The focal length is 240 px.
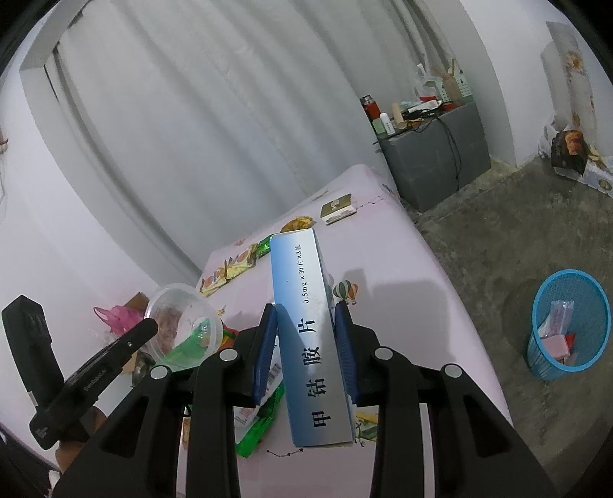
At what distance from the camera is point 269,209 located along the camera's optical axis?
1108mm

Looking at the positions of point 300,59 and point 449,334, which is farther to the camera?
point 300,59

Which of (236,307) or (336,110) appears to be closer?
(236,307)

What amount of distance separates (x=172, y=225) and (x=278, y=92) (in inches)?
32.70

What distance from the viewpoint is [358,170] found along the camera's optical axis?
658 millimetres

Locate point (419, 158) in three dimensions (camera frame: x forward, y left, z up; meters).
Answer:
(0.875, -0.503, 0.405)

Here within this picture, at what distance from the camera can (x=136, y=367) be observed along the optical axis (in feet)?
3.10

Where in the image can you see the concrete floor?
(517, 230)

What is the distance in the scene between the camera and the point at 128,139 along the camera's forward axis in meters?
0.83

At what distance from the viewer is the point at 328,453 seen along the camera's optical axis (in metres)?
0.17

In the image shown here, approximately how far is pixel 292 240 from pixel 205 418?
0.374 feet

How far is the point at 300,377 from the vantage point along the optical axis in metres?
0.10

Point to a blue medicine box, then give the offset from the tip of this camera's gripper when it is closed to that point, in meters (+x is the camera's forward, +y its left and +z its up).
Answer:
(307, 326), offset (-0.013, -0.001, -0.001)

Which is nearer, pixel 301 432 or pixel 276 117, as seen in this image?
pixel 301 432

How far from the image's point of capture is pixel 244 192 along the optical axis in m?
1.05

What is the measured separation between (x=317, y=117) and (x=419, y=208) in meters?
0.64

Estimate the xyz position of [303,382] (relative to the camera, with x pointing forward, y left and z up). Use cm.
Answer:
(10.1, 0.0, -6.2)

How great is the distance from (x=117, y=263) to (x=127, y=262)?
0.08m

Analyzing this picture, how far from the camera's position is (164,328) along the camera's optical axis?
7.70 inches
